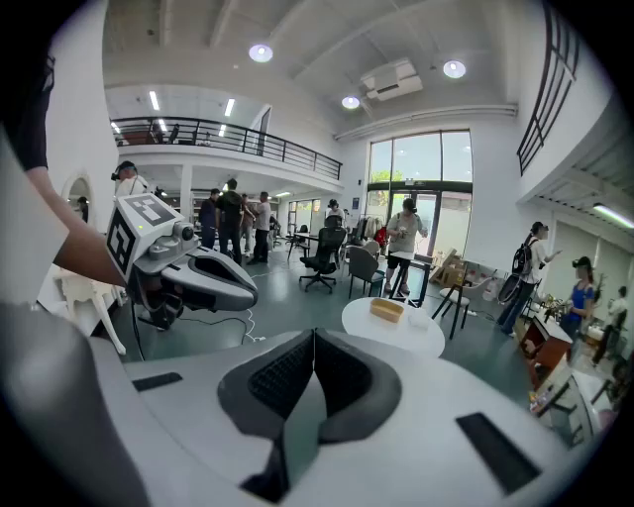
Input: Report the depth value at the table at (396, 337). Round it. Spell it out.
Output: Two feet.
Input: Report the depth value at point (313, 135). Round it. Spell it out.
Output: Fifteen feet.
Input: Report the depth value at point (260, 186). Round it. Spell it out.
Output: Seventeen feet.
Input: Report the depth value at point (385, 331). Round it. Spell it out.
Output: Two feet.
